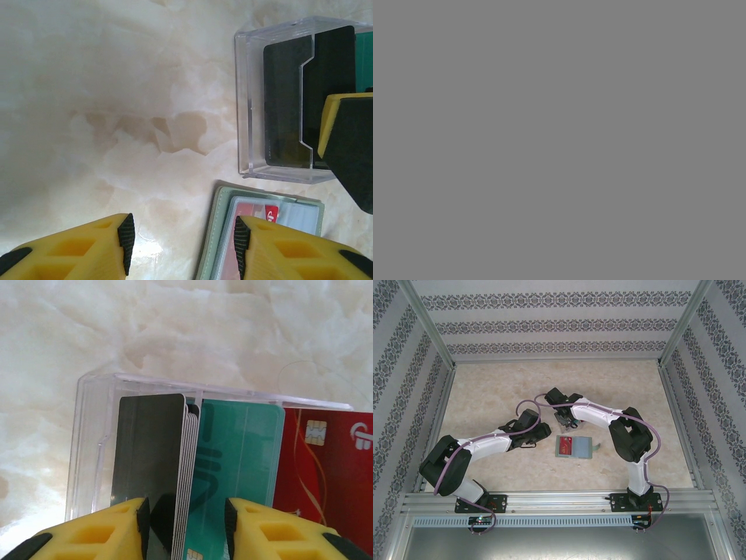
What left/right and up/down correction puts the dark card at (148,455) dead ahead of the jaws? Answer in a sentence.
It needs 16 millimetres to the left and 19 millimetres up.
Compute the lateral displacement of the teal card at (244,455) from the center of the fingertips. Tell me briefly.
Around 22 millimetres to the right.
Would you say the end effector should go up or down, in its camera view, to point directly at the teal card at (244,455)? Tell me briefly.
Up, in its own frame.
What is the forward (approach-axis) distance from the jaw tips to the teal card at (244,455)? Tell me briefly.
About 6 millimetres.
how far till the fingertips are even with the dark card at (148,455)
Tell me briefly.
About 11 millimetres.
